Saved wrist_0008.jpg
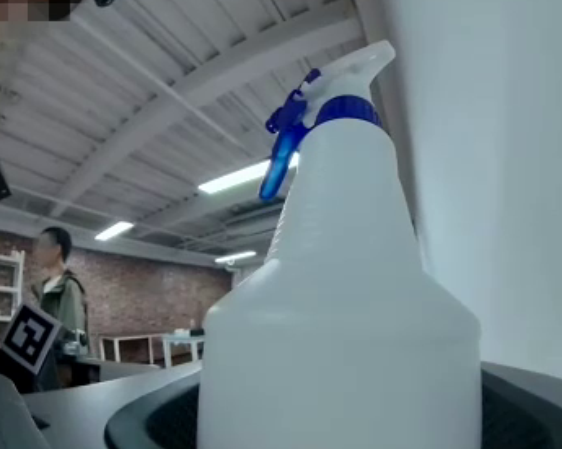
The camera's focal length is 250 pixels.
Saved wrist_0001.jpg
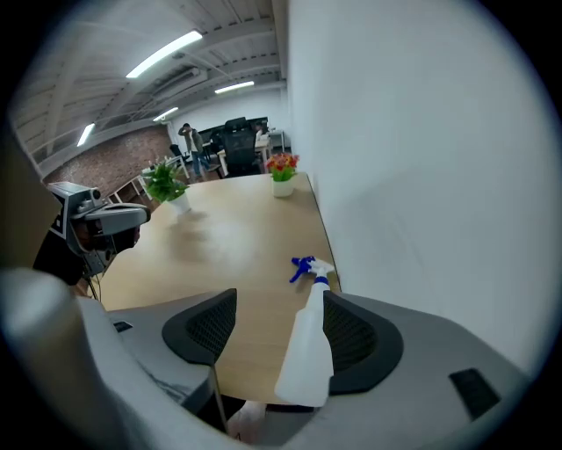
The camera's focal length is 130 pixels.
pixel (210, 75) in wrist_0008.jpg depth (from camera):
2.01 m
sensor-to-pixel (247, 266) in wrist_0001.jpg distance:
0.40 m
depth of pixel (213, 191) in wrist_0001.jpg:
0.79 m
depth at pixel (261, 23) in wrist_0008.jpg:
1.80 m
